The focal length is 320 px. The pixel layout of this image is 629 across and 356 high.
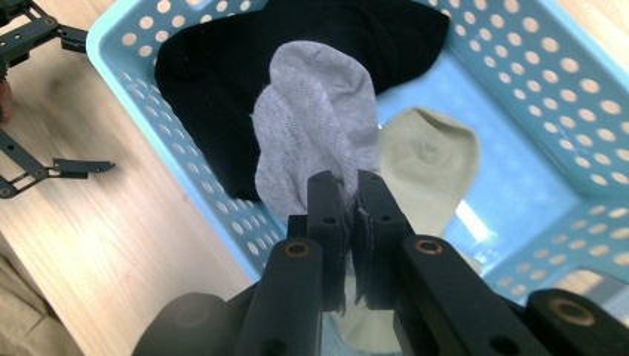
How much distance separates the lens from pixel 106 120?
275mm

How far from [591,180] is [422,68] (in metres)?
0.136

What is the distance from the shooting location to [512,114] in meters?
0.234

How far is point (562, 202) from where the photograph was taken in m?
0.230

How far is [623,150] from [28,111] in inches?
17.22

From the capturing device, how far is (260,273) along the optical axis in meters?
0.171

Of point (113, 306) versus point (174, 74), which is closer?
point (174, 74)

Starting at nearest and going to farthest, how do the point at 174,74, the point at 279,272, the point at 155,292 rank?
the point at 279,272 < the point at 174,74 < the point at 155,292

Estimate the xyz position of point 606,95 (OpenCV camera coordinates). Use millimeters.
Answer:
(152, -43, 166)

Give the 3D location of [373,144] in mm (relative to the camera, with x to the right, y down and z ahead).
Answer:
(42, -24, 231)

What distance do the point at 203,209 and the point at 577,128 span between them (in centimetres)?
22.7

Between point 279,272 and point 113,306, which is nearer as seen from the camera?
point 279,272

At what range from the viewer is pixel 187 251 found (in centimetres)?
26.2

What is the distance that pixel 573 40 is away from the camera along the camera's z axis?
16.1 cm

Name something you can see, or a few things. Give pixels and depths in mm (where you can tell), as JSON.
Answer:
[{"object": "grey sock", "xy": [316, 137]}, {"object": "black garment", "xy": [224, 82], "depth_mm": 252}]

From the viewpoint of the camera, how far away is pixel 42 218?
0.275 metres

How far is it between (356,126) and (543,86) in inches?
4.58

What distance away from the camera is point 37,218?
0.903 ft
